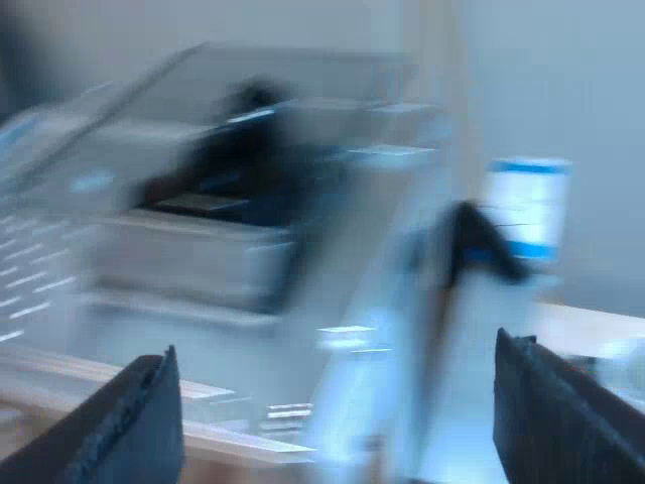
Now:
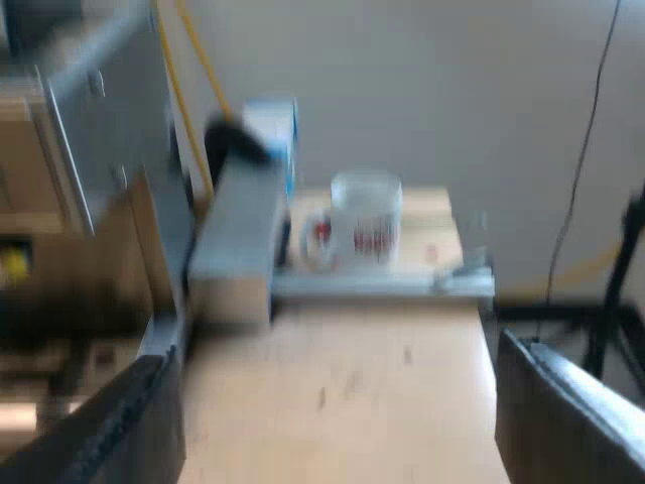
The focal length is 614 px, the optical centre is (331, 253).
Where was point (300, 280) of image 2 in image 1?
out of view
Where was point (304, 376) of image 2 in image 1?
out of view
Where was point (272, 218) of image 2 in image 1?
hidden
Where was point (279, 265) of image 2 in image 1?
hidden
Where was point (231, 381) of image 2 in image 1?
out of view
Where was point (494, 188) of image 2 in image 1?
out of view
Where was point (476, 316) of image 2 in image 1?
out of view
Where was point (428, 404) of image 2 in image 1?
out of view
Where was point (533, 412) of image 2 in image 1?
on the gripper
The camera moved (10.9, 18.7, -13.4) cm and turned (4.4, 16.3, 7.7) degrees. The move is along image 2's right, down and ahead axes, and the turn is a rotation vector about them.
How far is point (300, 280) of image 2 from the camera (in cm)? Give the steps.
Match in image 1: out of view, so can't triangulate
Depth by eye ≈ 66.6 cm
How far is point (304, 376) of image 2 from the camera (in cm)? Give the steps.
Match in image 1: out of view, so can't triangulate
Depth by eye ≈ 58.5 cm
